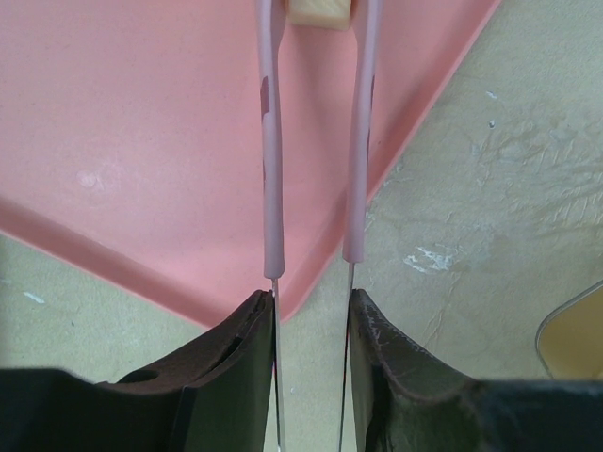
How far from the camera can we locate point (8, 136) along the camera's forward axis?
0.177 meters

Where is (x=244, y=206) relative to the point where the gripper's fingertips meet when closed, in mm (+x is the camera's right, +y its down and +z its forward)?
(-30, -35, 40)

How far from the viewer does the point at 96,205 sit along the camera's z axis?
18.6 centimetres

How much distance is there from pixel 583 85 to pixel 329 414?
213 millimetres

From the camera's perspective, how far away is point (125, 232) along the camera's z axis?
0.190 m

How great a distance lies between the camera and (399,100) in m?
0.176

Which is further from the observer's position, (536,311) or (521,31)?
(536,311)

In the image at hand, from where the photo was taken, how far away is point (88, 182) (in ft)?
0.602

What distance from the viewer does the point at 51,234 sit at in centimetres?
18.6

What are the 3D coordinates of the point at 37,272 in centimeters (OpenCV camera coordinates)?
(-12.2, 2.2, 19.7)

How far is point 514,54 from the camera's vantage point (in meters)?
0.174

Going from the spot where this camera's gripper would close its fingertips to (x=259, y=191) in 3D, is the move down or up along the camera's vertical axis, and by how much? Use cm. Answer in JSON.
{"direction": "up", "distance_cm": 4.2}

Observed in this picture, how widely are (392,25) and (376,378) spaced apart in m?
0.149

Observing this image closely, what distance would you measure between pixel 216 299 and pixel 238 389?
0.414 feet

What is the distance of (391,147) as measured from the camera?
0.584 ft

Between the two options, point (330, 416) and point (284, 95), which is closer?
point (284, 95)

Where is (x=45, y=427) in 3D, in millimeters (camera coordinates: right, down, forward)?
(-19, 15, 32)

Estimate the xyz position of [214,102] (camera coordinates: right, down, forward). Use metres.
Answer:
(-0.036, -0.052, 0.175)

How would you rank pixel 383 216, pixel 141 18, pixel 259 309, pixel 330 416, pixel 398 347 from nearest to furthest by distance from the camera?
pixel 398 347 < pixel 259 309 < pixel 141 18 < pixel 383 216 < pixel 330 416

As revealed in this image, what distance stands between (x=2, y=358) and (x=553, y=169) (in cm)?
28.6

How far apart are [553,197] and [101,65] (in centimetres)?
21.5

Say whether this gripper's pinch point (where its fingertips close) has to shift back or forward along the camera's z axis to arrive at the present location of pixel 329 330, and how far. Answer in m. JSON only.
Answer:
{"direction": "forward", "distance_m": 0.062}

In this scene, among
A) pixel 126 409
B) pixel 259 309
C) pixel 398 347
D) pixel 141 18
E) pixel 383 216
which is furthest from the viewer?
pixel 383 216

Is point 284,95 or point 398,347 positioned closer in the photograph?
point 398,347

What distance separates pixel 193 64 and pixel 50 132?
0.219 feet

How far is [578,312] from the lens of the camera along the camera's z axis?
20.3 cm

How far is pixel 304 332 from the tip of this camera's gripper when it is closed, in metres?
0.069
